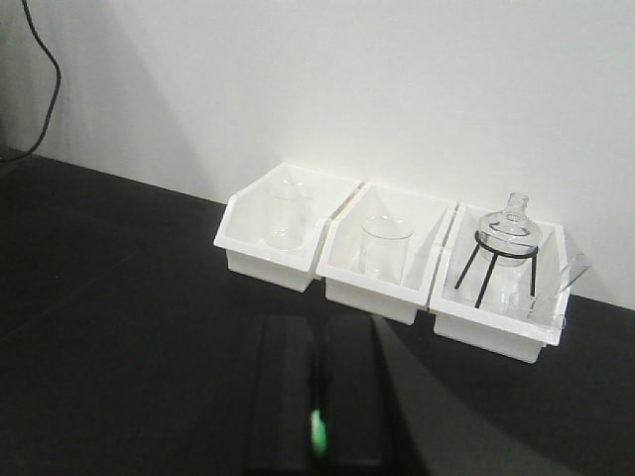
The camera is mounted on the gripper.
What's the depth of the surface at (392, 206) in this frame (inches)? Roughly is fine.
33 in
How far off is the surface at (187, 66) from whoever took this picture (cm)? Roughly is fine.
88 cm
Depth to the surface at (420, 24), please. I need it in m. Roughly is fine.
0.72 m
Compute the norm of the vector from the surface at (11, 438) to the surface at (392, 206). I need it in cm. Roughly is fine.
60 cm
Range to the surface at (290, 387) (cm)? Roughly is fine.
9 cm
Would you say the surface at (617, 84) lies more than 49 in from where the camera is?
no
